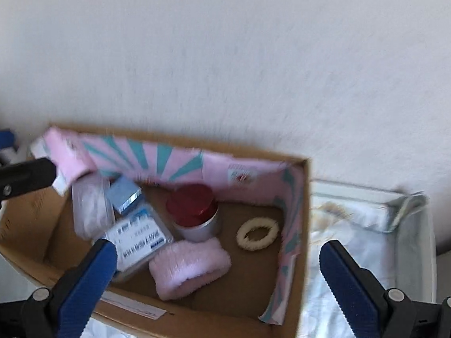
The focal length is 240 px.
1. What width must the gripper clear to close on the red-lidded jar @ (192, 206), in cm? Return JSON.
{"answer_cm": 4.7}
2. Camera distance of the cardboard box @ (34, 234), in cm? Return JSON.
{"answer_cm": 23.7}
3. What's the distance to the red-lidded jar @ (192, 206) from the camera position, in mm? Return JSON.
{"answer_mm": 242}
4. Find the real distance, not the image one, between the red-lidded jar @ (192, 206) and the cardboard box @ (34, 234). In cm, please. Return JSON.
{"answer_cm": 21.3}
